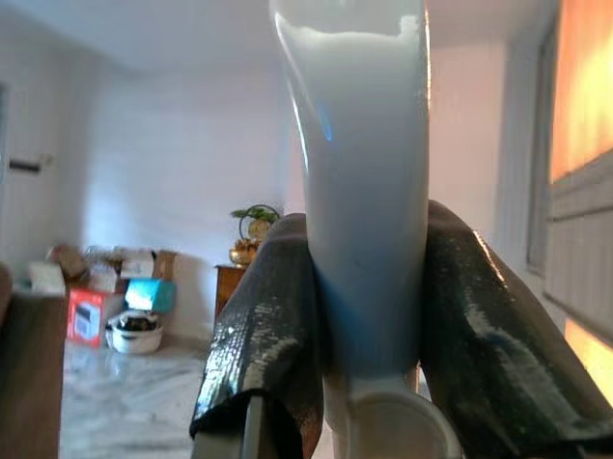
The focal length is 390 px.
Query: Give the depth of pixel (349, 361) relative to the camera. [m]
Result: It's roughly 0.069 meters from the lens.
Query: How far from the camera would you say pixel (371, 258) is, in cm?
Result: That's 6.5 centimeters.
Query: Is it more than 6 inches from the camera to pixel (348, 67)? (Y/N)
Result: N
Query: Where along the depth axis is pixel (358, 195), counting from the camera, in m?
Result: It's about 0.061 meters away.
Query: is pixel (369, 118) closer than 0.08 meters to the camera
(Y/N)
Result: Y
